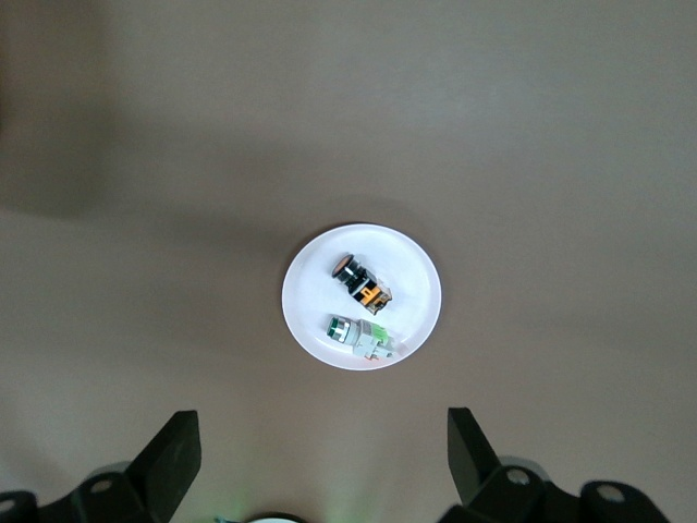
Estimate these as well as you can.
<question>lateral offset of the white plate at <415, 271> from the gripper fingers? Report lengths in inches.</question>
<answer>3.5 inches to the right.</answer>
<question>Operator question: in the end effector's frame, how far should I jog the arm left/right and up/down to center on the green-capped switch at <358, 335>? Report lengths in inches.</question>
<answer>0.9 inches to the right, 2.4 inches down.</answer>
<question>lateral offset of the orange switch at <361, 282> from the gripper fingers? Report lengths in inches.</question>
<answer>1.0 inches to the right.</answer>
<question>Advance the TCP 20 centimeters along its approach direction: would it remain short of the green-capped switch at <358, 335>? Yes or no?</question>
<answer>Yes.</answer>
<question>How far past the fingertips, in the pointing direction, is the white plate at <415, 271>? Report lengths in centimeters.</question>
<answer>Roughly 32.8 centimeters.</answer>
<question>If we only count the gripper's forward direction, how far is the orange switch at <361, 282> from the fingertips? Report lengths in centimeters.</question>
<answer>Roughly 29.9 centimeters.</answer>
